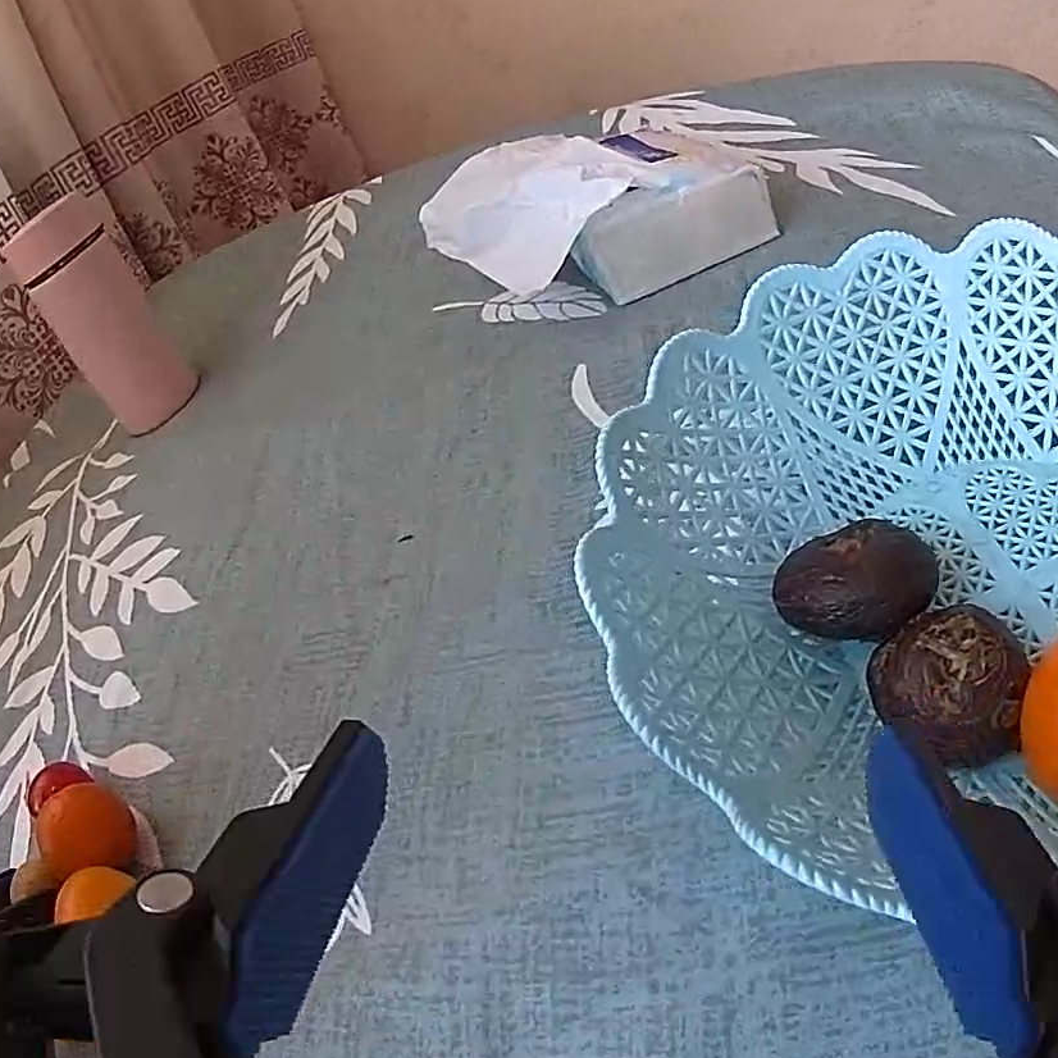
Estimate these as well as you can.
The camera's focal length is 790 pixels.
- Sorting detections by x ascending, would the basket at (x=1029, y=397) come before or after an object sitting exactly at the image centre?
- After
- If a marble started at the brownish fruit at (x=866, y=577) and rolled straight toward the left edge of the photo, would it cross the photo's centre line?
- Yes
